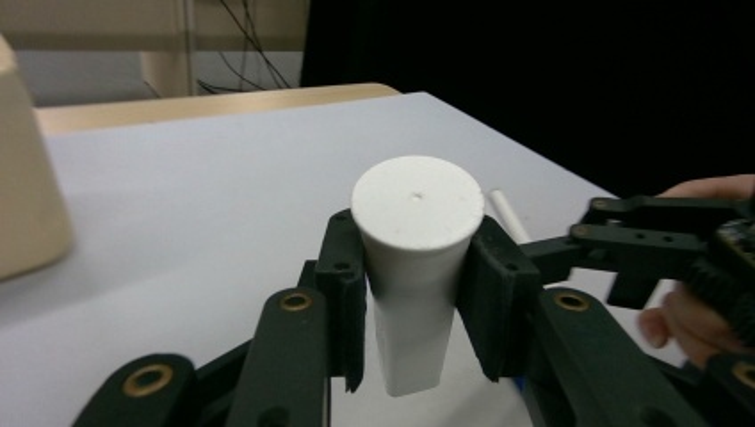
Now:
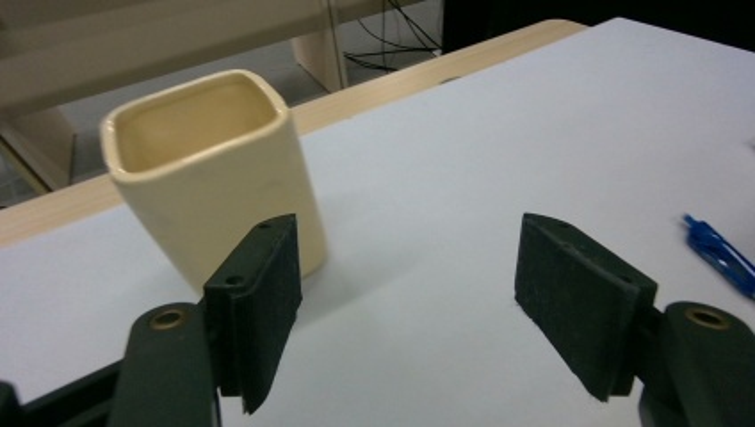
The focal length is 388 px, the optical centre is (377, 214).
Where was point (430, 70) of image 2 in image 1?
[255, 100]
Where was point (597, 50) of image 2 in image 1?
[401, 111]
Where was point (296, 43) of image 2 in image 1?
[145, 60]
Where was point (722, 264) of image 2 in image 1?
hidden
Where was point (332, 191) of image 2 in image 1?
[106, 187]
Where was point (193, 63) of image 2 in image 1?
out of view
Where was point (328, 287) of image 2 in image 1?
[64, 281]
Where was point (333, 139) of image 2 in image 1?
[126, 139]
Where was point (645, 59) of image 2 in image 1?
[434, 125]
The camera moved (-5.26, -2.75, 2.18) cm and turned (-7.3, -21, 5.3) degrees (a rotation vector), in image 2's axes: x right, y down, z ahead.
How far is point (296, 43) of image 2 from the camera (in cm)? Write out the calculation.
In image 1: (145, 60)
Lens distortion: small
Without the rotation = (145, 60) rotated by (7.3, 21, -5.3) degrees = (289, 40)
Parallax in x = 289 − 296 = -7 px, too small to triangulate
Estimated depth ≈ 200.7 cm
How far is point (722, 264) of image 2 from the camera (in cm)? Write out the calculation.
In image 1: hidden, so can't triangulate
Estimated depth ≈ 22.2 cm
